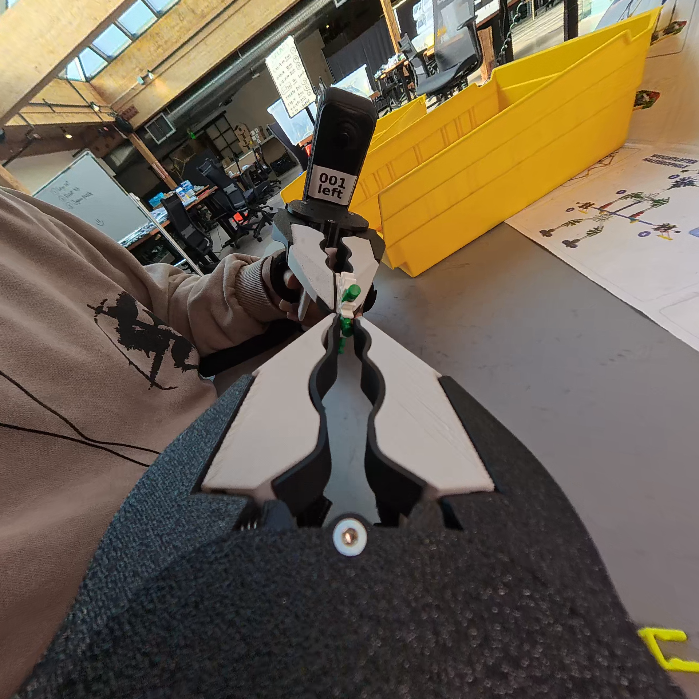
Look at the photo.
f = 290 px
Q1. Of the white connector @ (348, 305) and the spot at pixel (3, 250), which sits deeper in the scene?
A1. The spot at pixel (3, 250) lies farther out.

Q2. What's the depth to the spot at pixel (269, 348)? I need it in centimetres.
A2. 37.4 centimetres from the camera.

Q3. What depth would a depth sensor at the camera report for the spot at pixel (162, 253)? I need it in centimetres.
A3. Looks like 371.6 centimetres.

